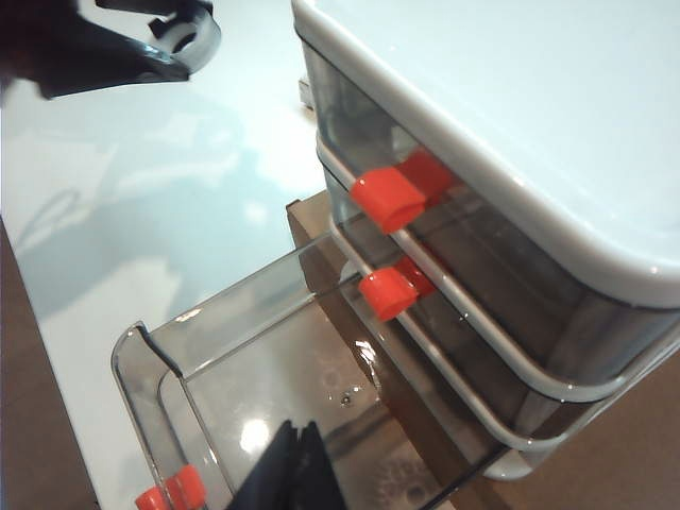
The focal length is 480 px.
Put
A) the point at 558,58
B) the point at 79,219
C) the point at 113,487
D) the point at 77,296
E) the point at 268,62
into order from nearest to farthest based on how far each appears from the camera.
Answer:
the point at 558,58
the point at 113,487
the point at 77,296
the point at 79,219
the point at 268,62

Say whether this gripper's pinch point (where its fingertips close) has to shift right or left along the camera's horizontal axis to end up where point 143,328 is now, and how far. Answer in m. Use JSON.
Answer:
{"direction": "left", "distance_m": 0.076}

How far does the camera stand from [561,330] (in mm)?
109

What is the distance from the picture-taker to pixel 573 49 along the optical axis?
114 mm

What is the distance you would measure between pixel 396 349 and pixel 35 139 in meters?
0.460

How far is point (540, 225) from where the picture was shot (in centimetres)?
9.0

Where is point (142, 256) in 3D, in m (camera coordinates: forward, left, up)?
(0.398, 0.167, -0.003)

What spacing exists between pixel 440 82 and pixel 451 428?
15.6cm

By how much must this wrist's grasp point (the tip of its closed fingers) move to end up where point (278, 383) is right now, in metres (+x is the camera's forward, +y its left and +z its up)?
(0.231, 0.036, -0.050)

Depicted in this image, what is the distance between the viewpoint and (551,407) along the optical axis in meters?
0.137

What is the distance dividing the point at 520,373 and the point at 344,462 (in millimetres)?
198

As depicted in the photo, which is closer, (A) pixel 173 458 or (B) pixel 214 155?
(A) pixel 173 458

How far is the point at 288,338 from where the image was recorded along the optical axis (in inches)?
13.57

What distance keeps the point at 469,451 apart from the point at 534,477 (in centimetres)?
2.8

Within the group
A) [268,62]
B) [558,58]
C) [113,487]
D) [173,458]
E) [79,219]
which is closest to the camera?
[558,58]

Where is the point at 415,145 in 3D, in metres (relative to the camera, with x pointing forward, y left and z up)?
(0.122, -0.018, 0.027)

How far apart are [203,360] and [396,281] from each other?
117 millimetres

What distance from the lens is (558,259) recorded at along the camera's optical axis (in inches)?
3.57

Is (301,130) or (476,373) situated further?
(301,130)

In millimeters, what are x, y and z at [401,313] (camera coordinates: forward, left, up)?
(188, -21, -24)

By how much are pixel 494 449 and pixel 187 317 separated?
0.135 m

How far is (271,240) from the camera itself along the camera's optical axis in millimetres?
397

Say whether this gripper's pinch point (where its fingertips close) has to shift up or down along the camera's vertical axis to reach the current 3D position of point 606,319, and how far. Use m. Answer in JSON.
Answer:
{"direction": "up", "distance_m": 0.024}

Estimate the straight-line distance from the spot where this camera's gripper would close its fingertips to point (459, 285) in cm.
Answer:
6.5

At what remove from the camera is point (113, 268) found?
393 millimetres

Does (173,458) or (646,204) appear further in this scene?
(173,458)

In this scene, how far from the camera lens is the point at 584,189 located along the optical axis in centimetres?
8.9
